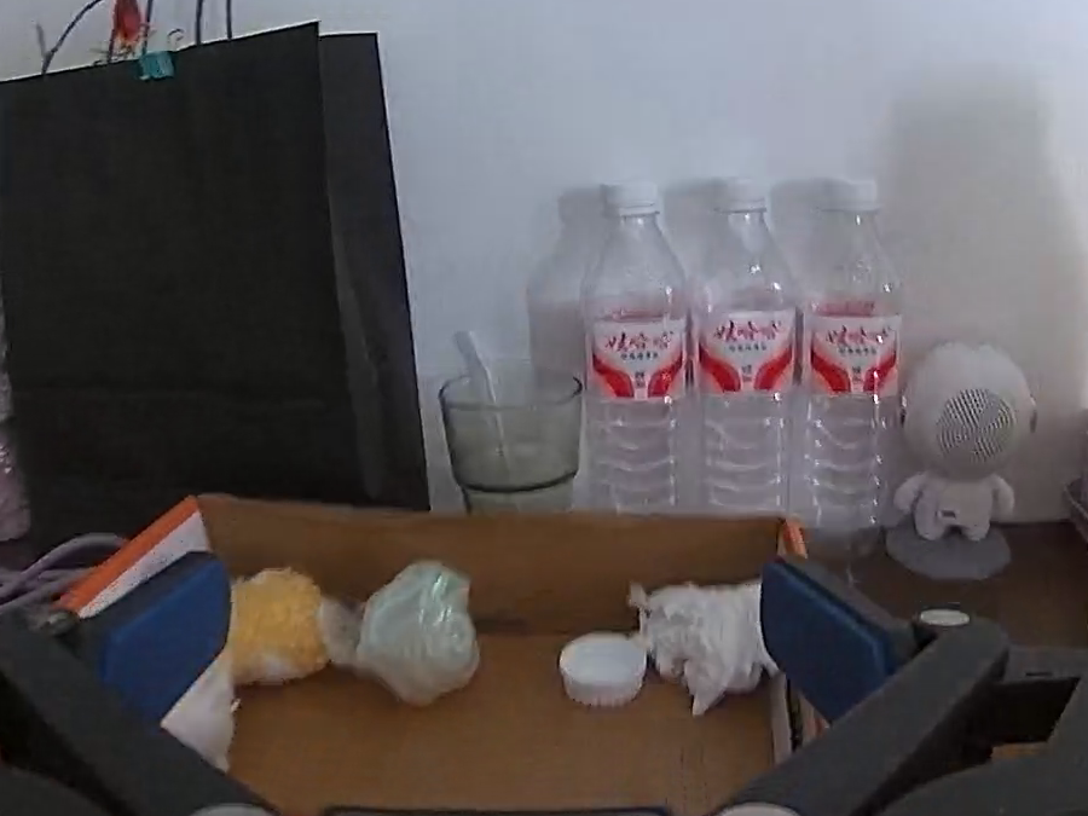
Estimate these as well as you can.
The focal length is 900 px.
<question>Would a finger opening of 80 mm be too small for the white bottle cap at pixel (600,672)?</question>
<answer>No</answer>
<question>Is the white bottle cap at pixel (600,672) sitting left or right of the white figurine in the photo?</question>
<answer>left</answer>
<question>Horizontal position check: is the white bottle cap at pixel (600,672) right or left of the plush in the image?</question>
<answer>right</answer>
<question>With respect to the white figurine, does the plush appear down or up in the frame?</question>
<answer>down</answer>
